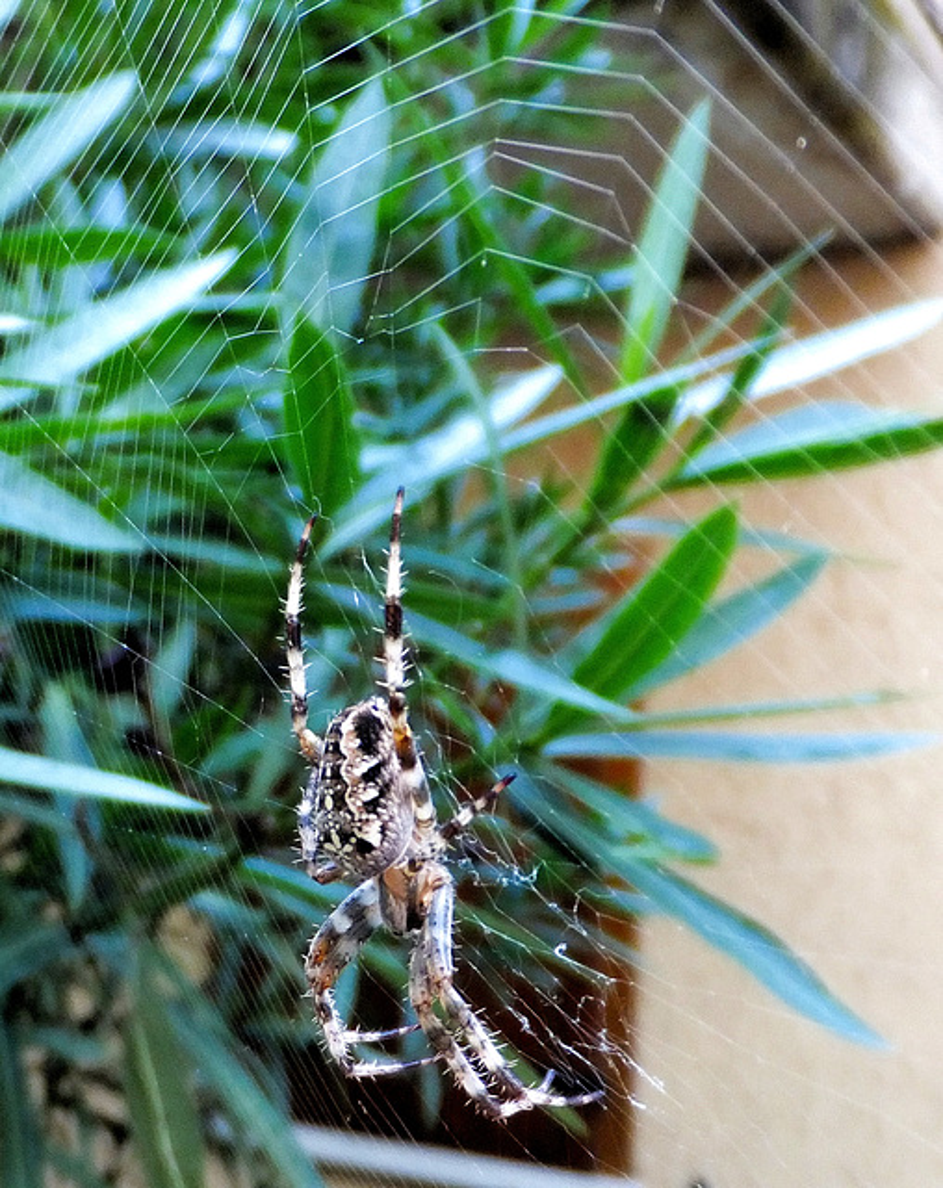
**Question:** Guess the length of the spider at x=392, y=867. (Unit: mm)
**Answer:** approx. 39mm

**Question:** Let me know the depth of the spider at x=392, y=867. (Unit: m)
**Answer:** approx. 0.115m

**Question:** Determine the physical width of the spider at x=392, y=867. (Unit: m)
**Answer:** approx. 0.014m

